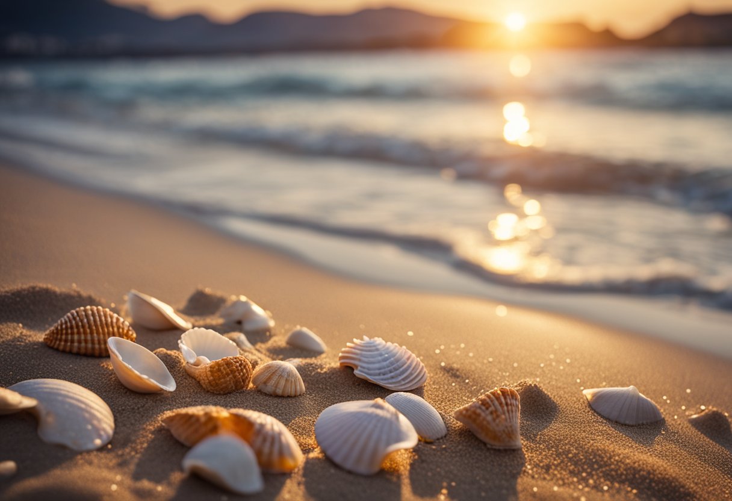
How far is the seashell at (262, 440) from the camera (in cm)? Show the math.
Edges: (245, 409), (290, 472)
Actual span ≈ 4.0 cm
Span in pixels = √((290 − 245)² + (472 − 409)²) = 77 px
Focal length ≈ 900 px
Distance from the camera = focal length × actual span ÷ span in pixels = 900 × 4.0 ÷ 77 = 46.8 cm
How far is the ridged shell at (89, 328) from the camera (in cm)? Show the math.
Edges: (50, 327), (135, 339)
Actual span ≈ 5.4 cm
Span in pixels = √((135 − 50)² + (339 − 327)²) = 86 px
Distance from the camera = focal length × actual span ÷ span in pixels = 900 × 5.4 ÷ 86 = 56.5 cm
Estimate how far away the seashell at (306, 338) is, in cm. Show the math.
Edges: (287, 335), (326, 347)
Actual span ≈ 2.9 cm
Span in pixels = √((326 − 287)² + (347 − 335)²) = 41 px
Distance from the camera = focal length × actual span ÷ span in pixels = 900 × 2.9 ÷ 41 = 63.7 cm
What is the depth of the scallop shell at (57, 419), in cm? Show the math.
Edges: (8, 388), (113, 418)
Actual span ≈ 5.8 cm
Span in pixels = √((113 − 8)² + (418 − 388)²) = 109 px
Distance from the camera = focal length × actual span ÷ span in pixels = 900 × 5.8 ÷ 109 = 47.9 cm
